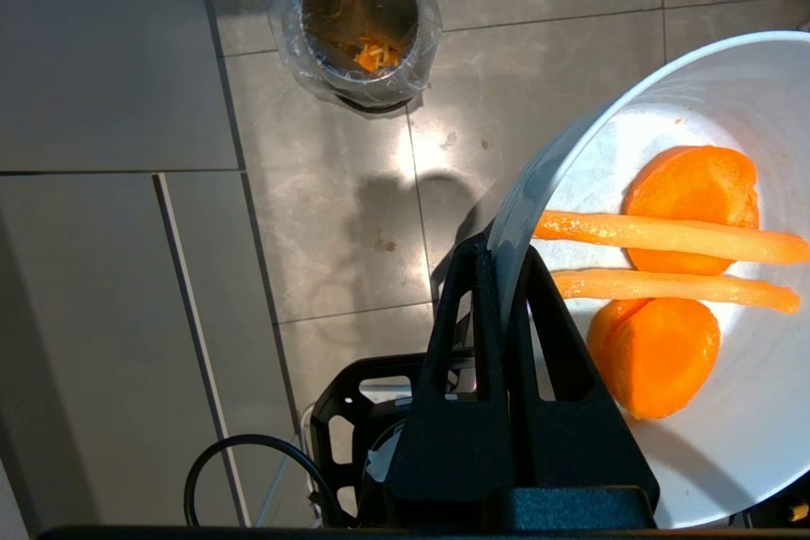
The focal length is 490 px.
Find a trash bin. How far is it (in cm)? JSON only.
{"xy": [357, 43], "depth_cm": 95.8}
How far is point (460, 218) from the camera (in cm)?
113.8
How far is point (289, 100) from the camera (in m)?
1.05
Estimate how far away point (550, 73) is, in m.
1.08
